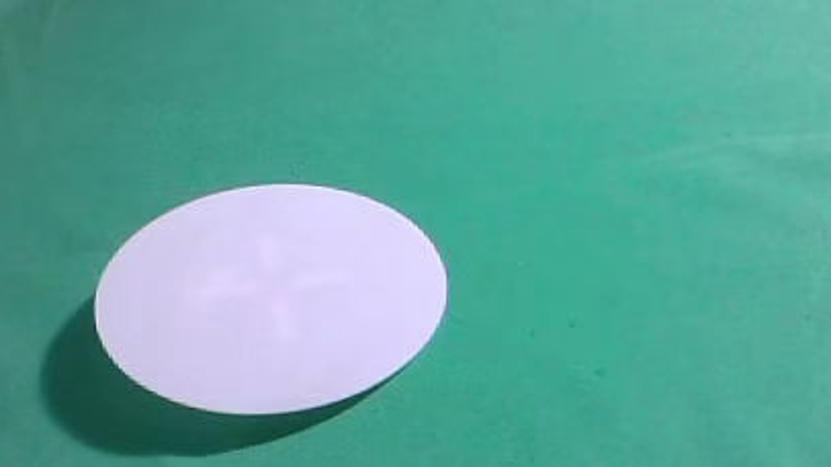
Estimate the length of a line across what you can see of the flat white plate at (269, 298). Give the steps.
Real span: about 11.8 cm
Edges: (95, 300), (447, 300)
Span in the image = 447 - 95 = 352 px
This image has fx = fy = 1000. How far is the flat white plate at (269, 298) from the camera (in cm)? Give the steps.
Distance from the camera = focal length * real span / span in the image = 1000 * 11.8 / 352 = 33.5 cm
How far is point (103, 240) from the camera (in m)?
0.392
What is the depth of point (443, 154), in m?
0.414
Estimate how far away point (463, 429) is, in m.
0.299
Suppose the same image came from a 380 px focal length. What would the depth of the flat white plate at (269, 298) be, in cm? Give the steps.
Distance from the camera = focal length * real span / span in the image = 380 * 11.8 / 352 = 12.7 cm
